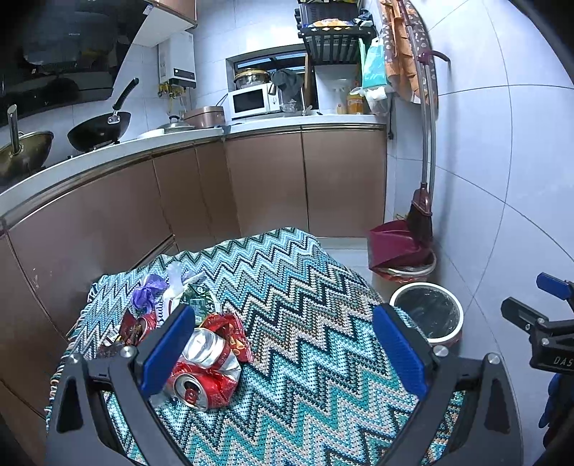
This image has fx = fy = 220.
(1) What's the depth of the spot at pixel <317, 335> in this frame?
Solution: It's about 28.8 cm away.
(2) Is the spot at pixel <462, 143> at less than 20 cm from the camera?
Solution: No
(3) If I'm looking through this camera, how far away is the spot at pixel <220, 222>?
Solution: 115.7 cm, roughly.
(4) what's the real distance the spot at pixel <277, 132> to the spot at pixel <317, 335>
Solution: It comes to 106.3 cm.
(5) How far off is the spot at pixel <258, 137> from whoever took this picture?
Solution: The depth is 110.3 cm.
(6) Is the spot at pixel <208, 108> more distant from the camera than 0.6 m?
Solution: Yes
